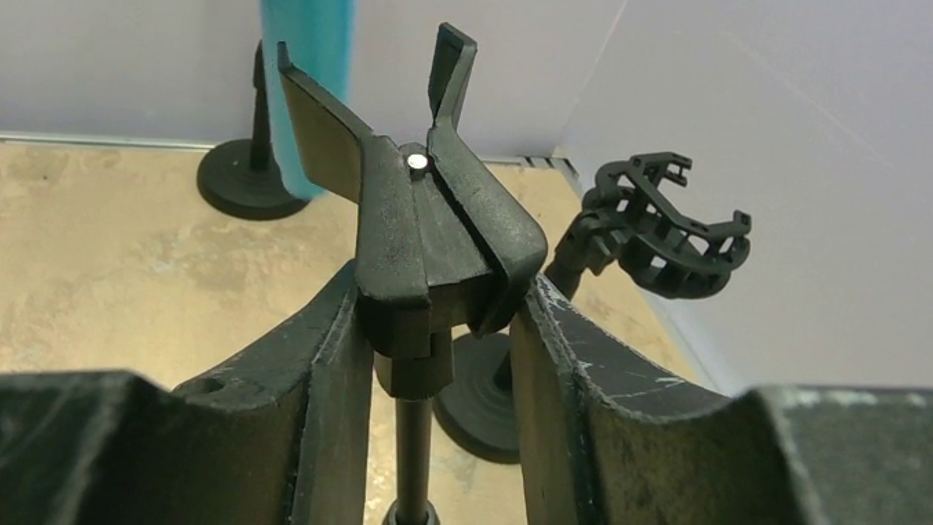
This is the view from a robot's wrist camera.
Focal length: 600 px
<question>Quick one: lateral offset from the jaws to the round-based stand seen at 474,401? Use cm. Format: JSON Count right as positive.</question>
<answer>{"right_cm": 2.0}</answer>
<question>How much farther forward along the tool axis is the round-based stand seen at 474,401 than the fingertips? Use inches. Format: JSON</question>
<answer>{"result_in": 4.5}</answer>
